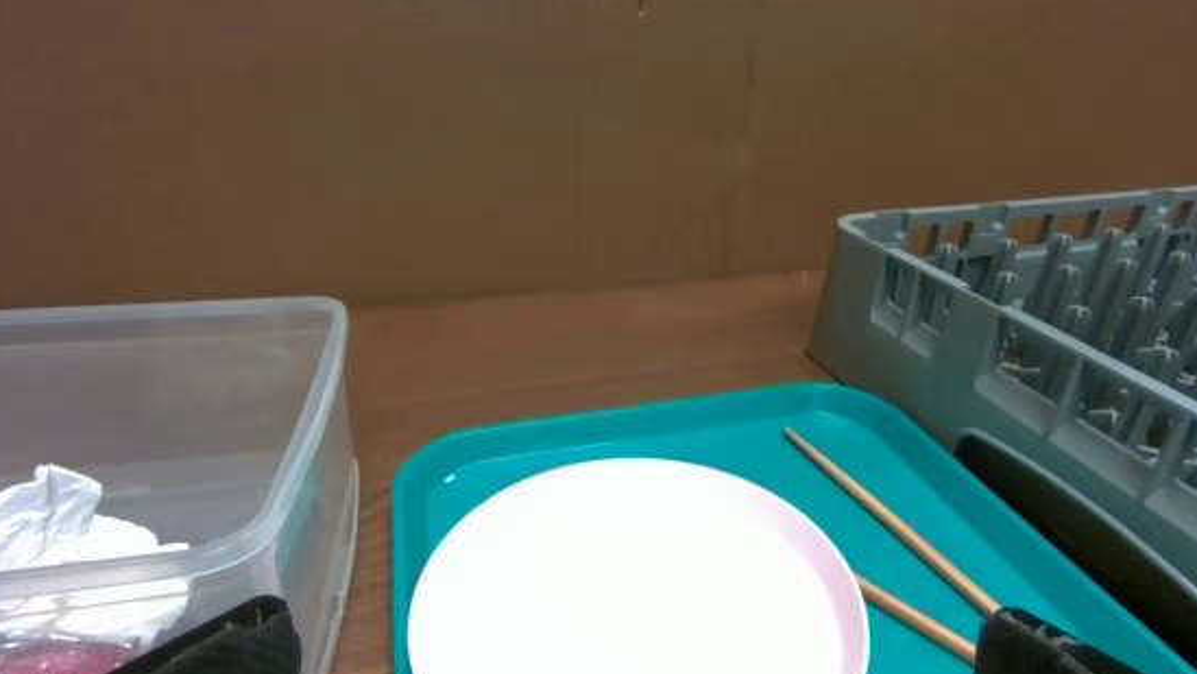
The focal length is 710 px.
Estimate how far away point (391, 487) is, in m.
0.363
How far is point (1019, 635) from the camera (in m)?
0.086
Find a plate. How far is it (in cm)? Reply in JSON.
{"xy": [642, 642], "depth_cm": 29.5}
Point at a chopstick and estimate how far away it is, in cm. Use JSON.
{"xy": [932, 557], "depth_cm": 34.5}
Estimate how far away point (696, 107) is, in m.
0.585
